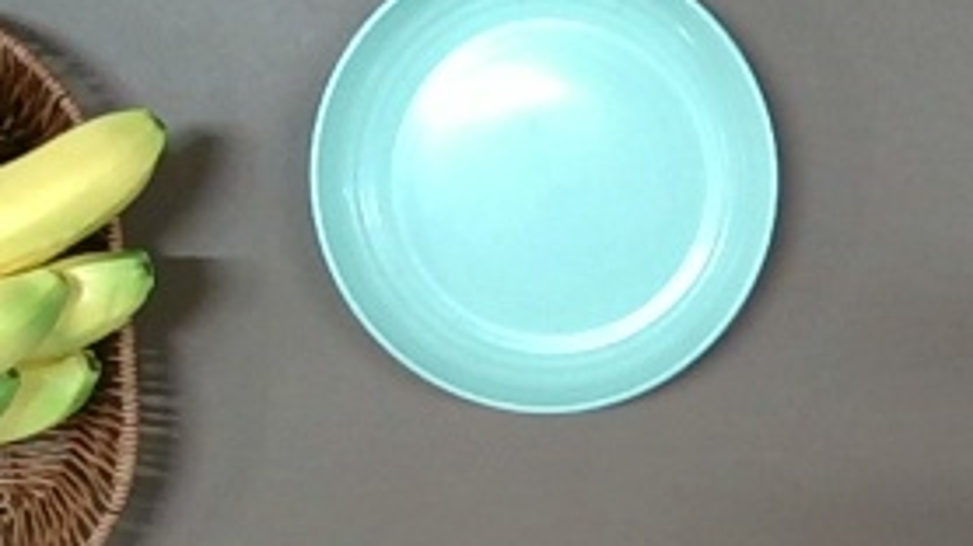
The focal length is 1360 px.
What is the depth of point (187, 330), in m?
0.615
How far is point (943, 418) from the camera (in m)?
0.612
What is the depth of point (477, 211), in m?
0.594
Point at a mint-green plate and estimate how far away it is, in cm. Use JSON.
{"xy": [547, 145], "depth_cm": 58.9}
